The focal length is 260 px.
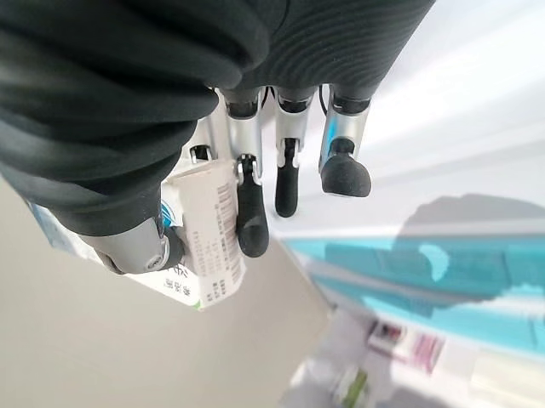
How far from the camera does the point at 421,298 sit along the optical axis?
0.340 m

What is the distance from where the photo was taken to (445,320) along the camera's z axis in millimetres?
328

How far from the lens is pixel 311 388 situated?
1.434 ft

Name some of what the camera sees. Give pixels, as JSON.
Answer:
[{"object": "medicine box", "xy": [210, 242]}]

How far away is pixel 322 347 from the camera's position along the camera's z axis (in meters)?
0.449
